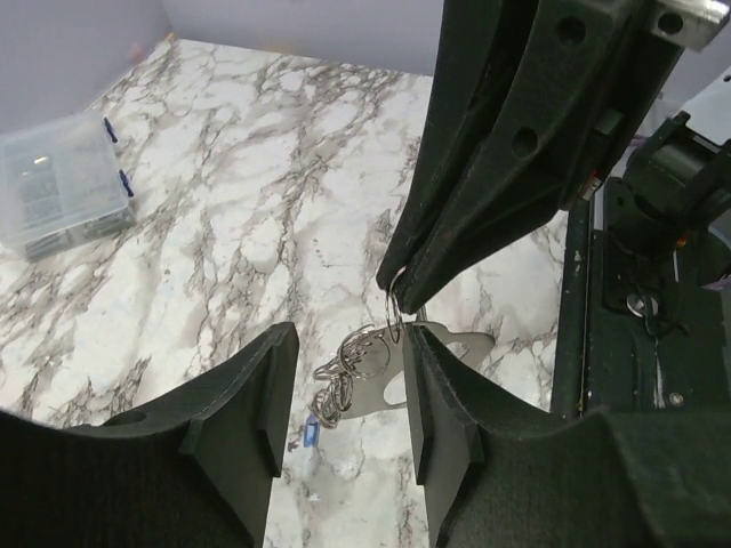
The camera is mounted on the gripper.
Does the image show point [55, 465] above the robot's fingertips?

Nope.

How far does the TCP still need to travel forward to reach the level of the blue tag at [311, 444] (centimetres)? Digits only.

5.4

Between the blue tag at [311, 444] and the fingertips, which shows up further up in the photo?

The fingertips.

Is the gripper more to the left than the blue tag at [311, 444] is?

Nope.

